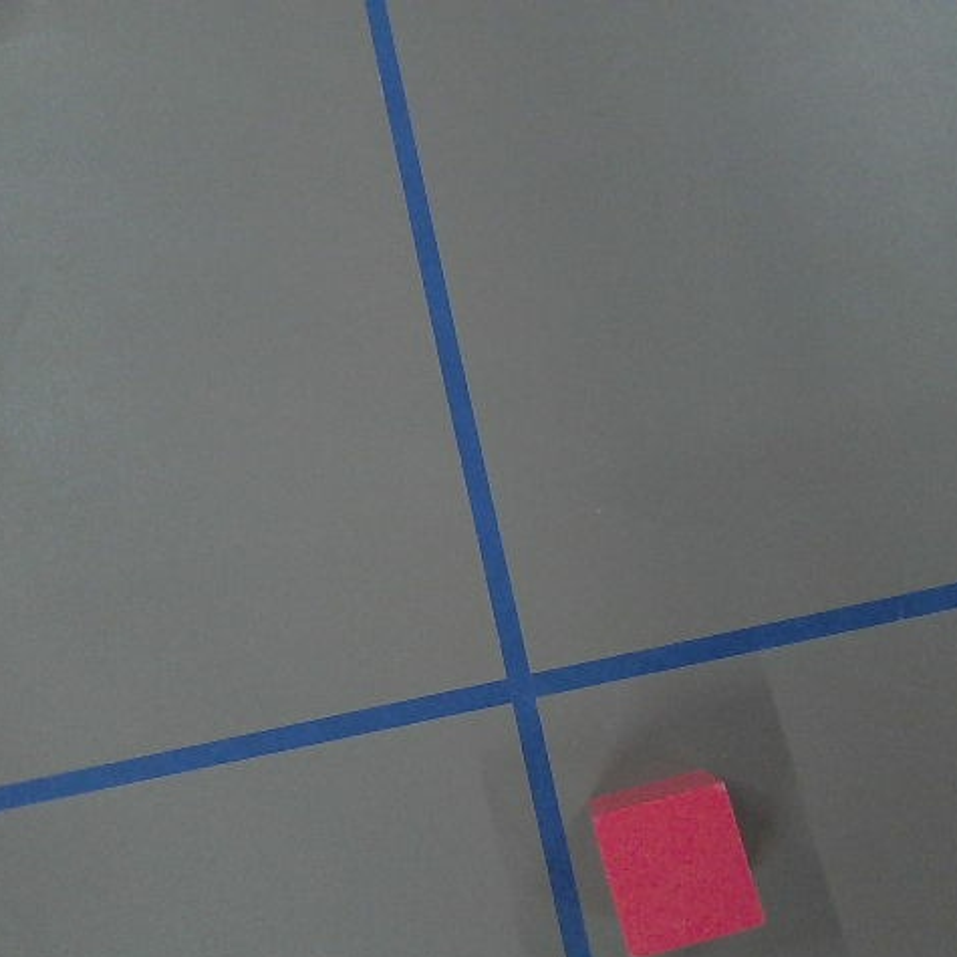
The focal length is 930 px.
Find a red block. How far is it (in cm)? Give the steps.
Location: (669, 845)
Opposite edges: (610, 881), (741, 844)
Apparent size = sqrt((741 - 610)**2 + (881 - 844)**2) = 136 px
Physical size ~ 4.8 cm
Depth = focal length * physical size / apparent size = 930 * 4.8 / 136 = 32.8 cm
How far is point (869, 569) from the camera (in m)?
0.39
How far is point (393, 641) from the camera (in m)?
0.41
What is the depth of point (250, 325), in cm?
43.6
